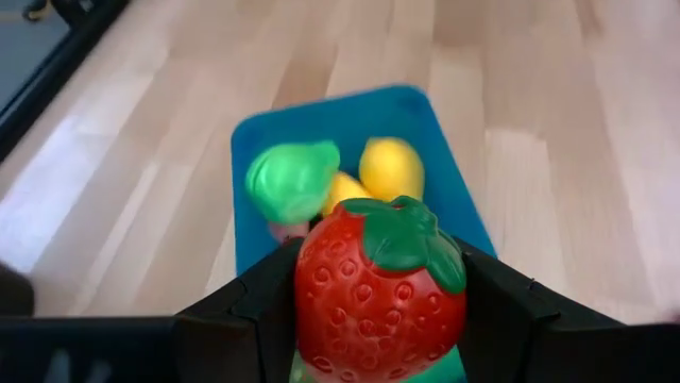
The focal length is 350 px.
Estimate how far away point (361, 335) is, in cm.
7.1
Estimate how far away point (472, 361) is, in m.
0.08
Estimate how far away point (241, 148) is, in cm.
20.9
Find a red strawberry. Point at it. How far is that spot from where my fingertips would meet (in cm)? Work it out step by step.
Where the fingertips would meet: pixel (375, 255), depth ≈ 11.0 cm
Red strawberry: pixel (380, 271), depth ≈ 7.1 cm
Ahead = object depth − fingertip depth = 7.1 − 11.0 = -3.9 cm
Right of the fingertips ≈ -0.2 cm
Down from the fingertips ≈ -0.3 cm
Straight-line distance = √(ahead² + right² + down²) = √((-3.9)² + (-0.2)² + (-0.3)²) = 3.9 cm
